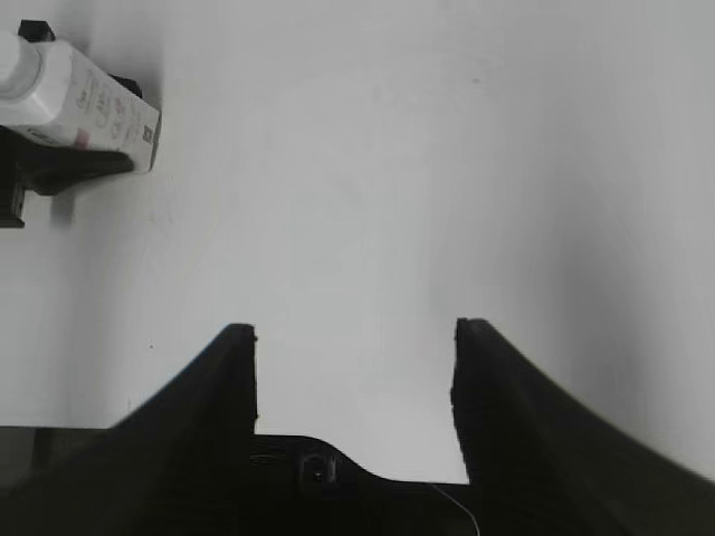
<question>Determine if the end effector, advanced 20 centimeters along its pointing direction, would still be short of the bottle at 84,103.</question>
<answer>Yep</answer>
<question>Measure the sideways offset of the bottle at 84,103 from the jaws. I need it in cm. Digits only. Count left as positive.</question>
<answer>+16.7</answer>
